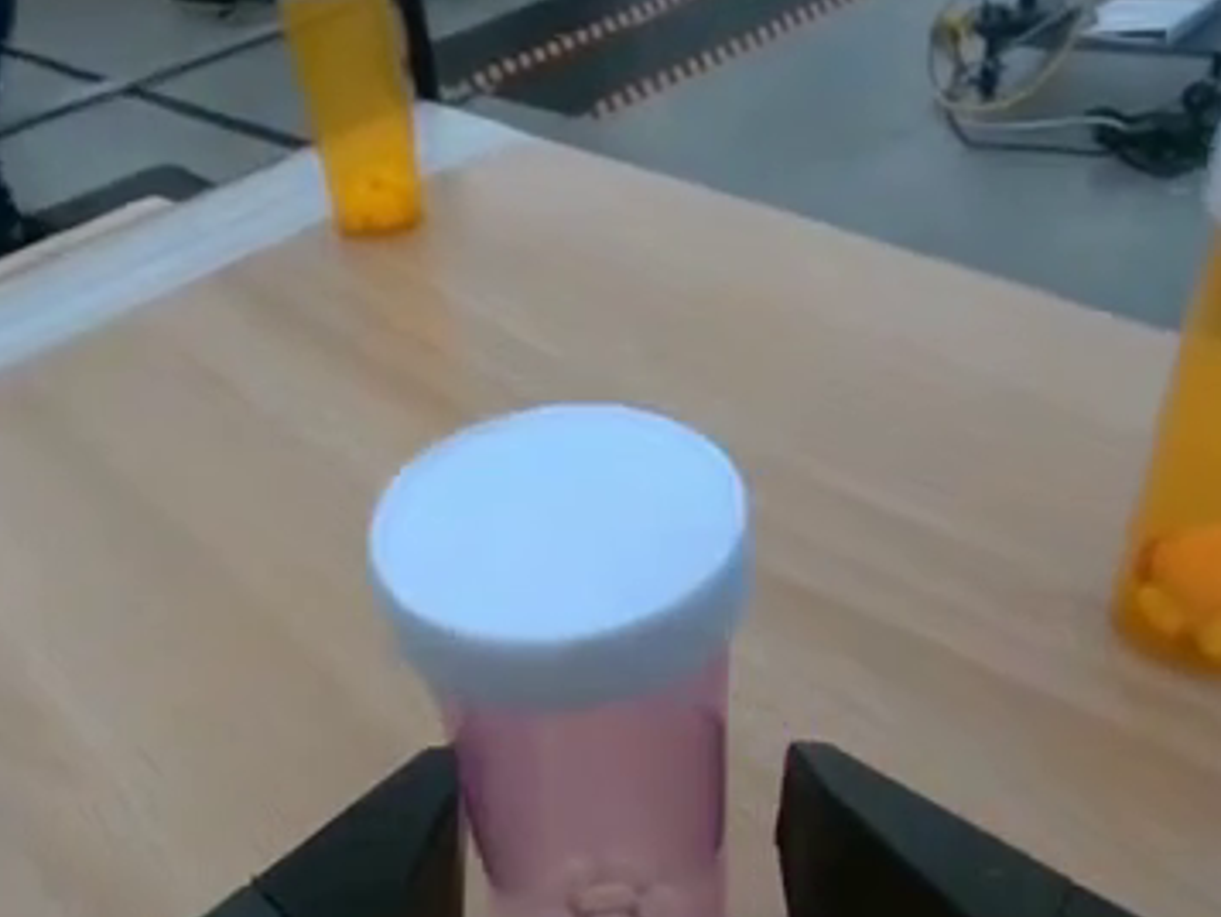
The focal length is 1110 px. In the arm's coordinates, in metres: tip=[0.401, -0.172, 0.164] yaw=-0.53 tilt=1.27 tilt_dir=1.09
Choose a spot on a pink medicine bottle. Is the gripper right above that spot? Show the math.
Pink medicine bottle: pixel (572, 778)
Where the gripper would land: (633, 791)
Offset right in the picture ≈ -0.004 m
Offset up in the picture ≈ -0.015 m
Picture right, in the arm's axes = (cos(yaw), sin(yaw)) = (cos(-0.53), sin(-0.53)) = (0.863, -0.506)
Picture up, in the arm's axes = (-sin(yaw), cos(yaw)) = (0.506, 0.863)
Move = offset right × picture right + offset up × picture up = -0.004 × (0.863, -0.506) + (-0.015) × (0.506, 0.863) = (-0.011, -0.011) m
New position = tip + move = (0.401, -0.172) + (-0.011, -0.011) = (0.390, -0.183) m
Length of the move = √((-0.011)² + (-0.011)²) = 0.016 m
Lined up (within 0.02 m)? 0.016 < 0.02, so yes
